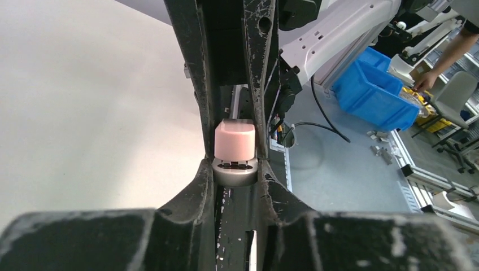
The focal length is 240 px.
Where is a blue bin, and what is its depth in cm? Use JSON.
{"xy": [361, 87], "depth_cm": 68.1}
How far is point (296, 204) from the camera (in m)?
0.08
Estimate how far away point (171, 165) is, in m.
0.38
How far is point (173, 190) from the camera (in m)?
0.35
